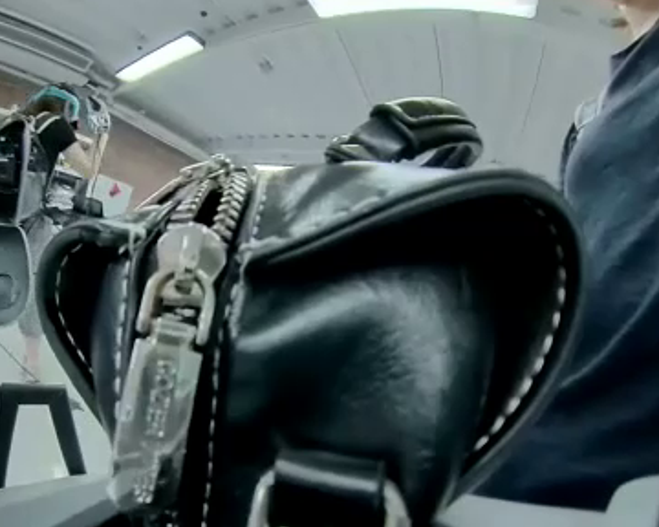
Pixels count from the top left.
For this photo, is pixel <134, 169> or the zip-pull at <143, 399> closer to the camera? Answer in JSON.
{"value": "zip-pull at <143, 399>"}

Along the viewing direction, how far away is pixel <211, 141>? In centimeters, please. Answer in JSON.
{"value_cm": 439}

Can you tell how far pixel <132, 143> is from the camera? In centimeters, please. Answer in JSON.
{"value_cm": 327}

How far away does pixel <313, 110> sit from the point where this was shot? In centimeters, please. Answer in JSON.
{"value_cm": 337}

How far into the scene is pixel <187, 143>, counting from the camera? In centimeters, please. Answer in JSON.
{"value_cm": 405}

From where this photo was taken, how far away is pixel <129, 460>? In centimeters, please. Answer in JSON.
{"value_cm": 5}

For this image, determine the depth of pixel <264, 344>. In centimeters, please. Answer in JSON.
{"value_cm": 7}

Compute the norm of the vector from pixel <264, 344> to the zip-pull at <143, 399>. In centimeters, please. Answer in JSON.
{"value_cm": 4}

